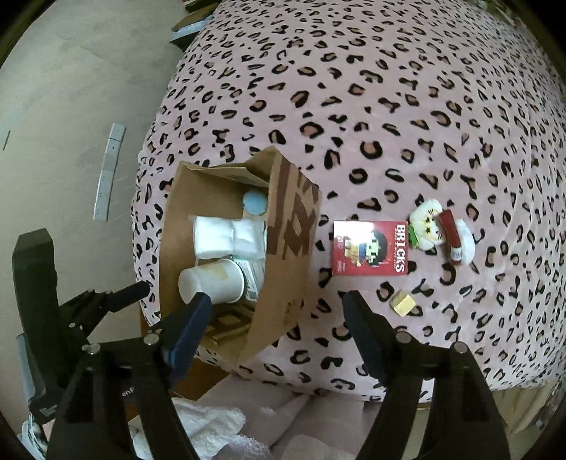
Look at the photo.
1. Need depth of the spot at pixel (376, 238) from the camera. Round it.
about 29 centimetres
2. What's nearer the camera in this picture, the spot at pixel (311, 68) or the spot at pixel (213, 130)?
the spot at pixel (311, 68)
3. Please give distance of the spot at pixel (213, 130) from the spot at pixel (320, 257). Round it.
about 35 centimetres
4. What's the as-the-crow-flies distance from the spot at pixel (247, 206) to the spot at pixel (376, 238)? Round it.
about 21 centimetres
5. I'd like the distance from the camera to the spot at pixel (309, 300). Round it.
about 35 centimetres
6. depth from camera for the spot at pixel (247, 206)
Round it.
about 37 centimetres
7. Tell me how far into the scene the spot at pixel (442, 341) sits, measured from the camera. Round it.
about 26 centimetres
8. The spot at pixel (320, 257) — depth? Round it.
about 35 centimetres
